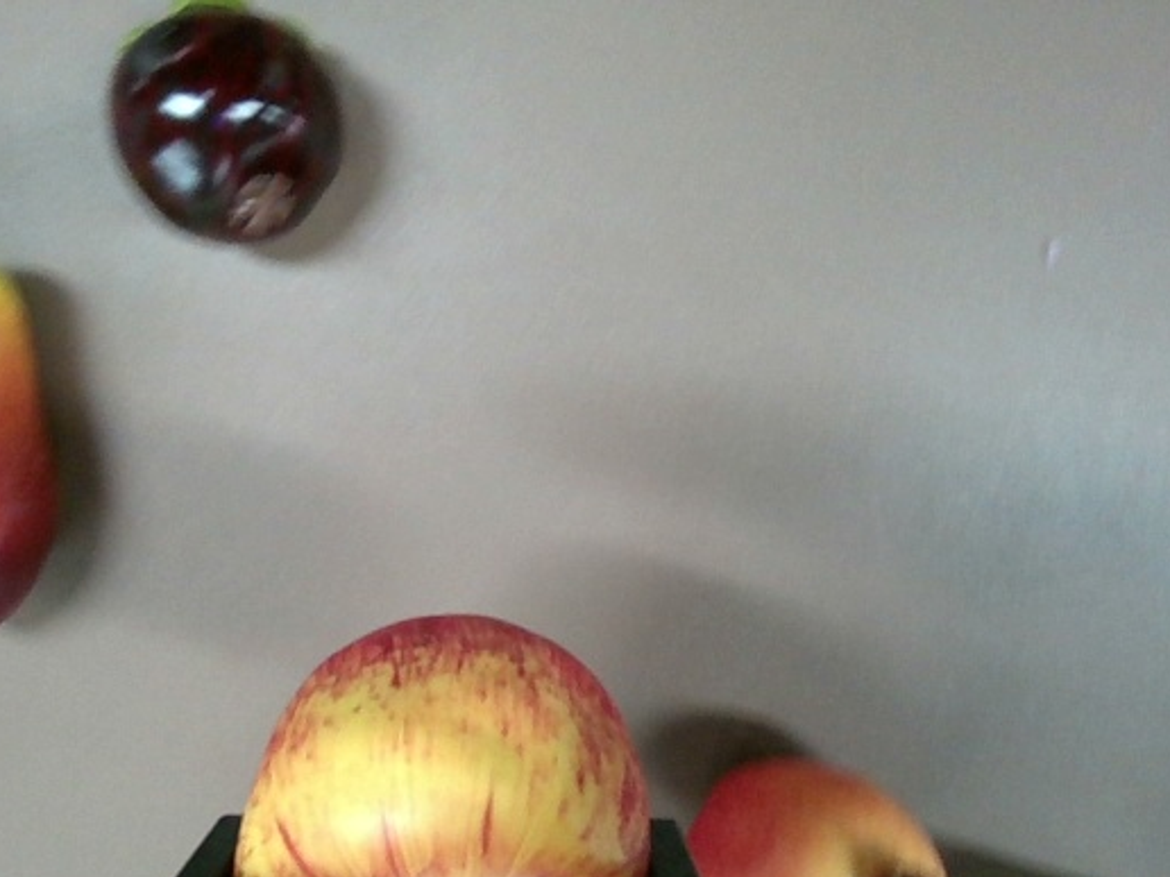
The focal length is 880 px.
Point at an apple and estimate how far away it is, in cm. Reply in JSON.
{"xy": [441, 862], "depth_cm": 12.0}
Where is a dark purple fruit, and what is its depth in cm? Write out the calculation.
Pixel: (225, 107)
Edges: (139, 183), (314, 62)
Size in the image = sqrt((314 - 139)**2 + (183 - 62)**2) = 213 px
Physical size ~ 5.6 cm
Distance from the camera = focal length * physical size / size in the image = 880 * 5.6 / 213 = 23.1 cm
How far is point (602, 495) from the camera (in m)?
0.283
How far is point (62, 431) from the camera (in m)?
0.294
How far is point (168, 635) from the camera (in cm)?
30.8
